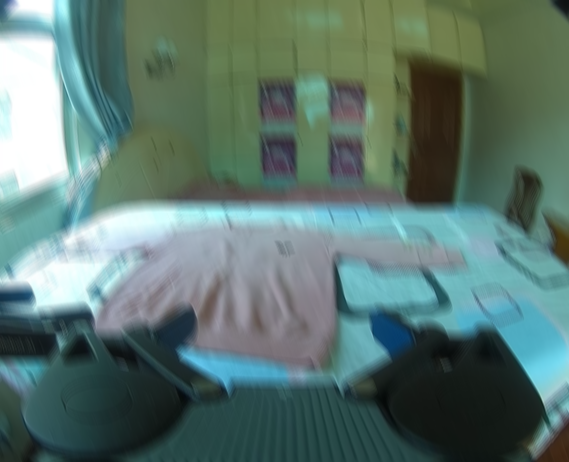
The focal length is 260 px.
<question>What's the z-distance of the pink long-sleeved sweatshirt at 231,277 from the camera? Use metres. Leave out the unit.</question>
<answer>0.6</answer>
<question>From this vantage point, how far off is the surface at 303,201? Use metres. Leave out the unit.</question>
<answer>1.9</answer>
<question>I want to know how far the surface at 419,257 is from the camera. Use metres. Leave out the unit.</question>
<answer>0.6</answer>
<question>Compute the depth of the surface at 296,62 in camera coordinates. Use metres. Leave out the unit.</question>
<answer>2.3</answer>
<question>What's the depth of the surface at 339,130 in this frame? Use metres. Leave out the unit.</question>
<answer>2.7</answer>
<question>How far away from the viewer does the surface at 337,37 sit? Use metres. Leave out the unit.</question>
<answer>2.2</answer>
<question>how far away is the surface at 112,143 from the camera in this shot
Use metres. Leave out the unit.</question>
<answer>1.2</answer>
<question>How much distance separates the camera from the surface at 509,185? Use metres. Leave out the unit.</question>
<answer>2.1</answer>
